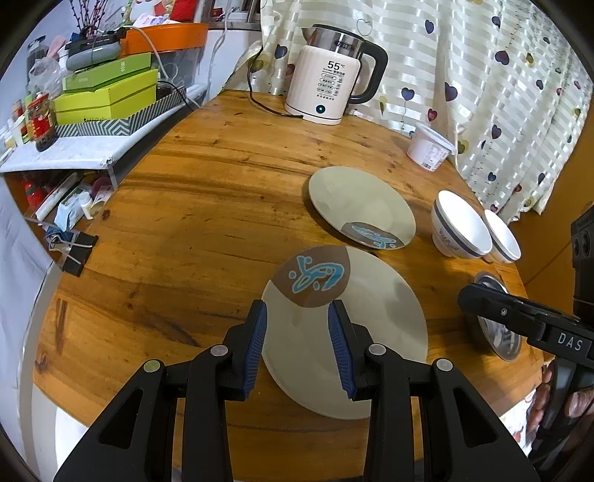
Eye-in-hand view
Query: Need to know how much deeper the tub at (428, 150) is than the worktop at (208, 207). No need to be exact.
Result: 193 mm
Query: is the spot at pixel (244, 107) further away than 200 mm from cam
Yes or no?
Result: Yes
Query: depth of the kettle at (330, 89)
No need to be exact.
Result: 398 mm
